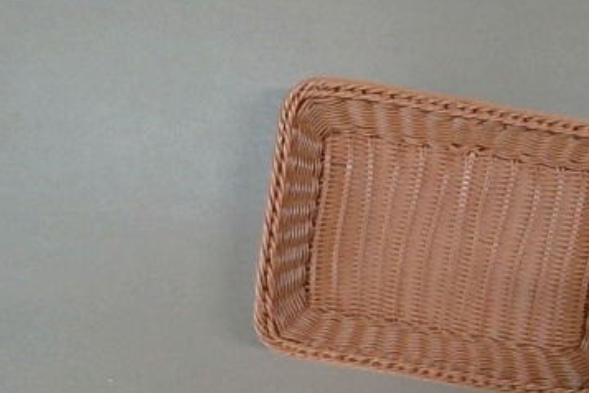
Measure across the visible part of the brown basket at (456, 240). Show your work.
Actual size ≈ 24.4 cm
Edge pixels: (437, 378), (484, 105)
Size in pixels = sqrt((484 - 437)^2 + (378 - 105)^2) = 277 px
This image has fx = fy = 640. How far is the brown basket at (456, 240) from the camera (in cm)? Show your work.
Depth = focal length * actual size / size in pixels = 640 * 24.4 / 277 = 56.4 cm
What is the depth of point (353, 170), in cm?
61.2
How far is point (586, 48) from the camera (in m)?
0.60
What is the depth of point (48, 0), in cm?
60.2
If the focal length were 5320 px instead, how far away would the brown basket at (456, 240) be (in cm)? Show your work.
Depth = focal length * actual size / size in pixels = 5320 * 24.4 / 277 = 468.6 cm
